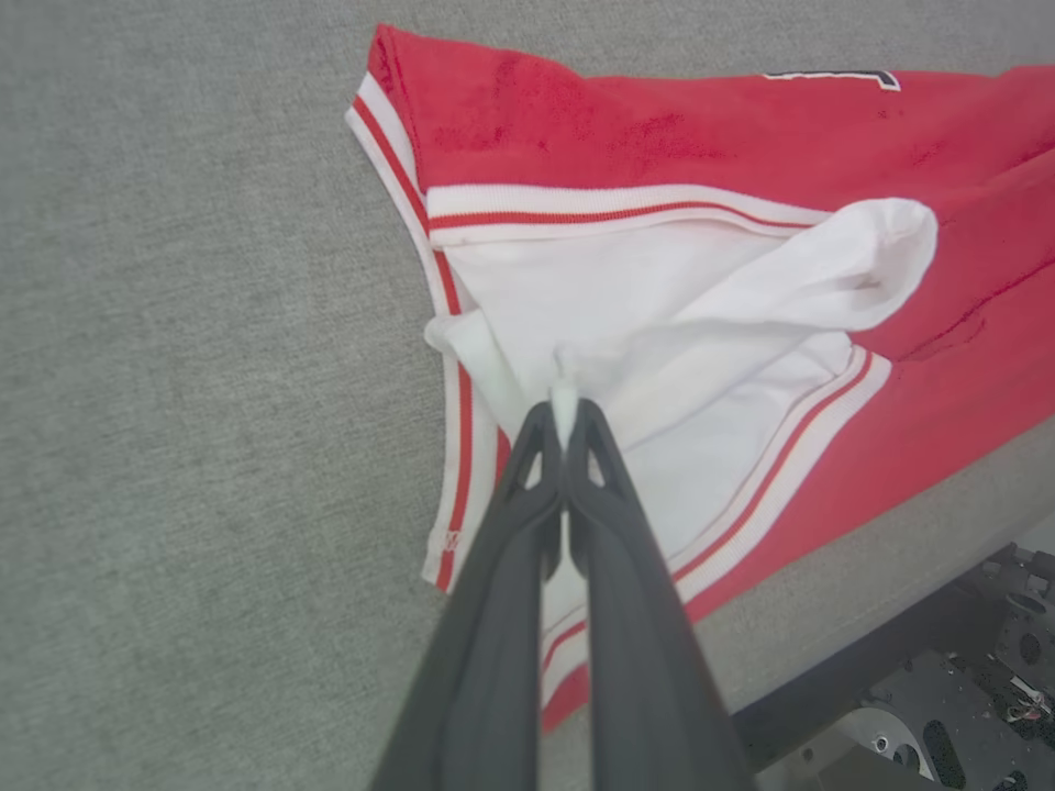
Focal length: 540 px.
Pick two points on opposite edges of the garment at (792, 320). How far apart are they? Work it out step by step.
Real size ~ 20.0 cm
Edges: (780, 567), (805, 72)
Size in the image = sqrt((805 - 780)**2 + (567 - 72)**2) = 496 px
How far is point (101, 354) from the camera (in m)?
0.146
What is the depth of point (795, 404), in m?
0.193
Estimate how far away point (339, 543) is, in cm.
15.3
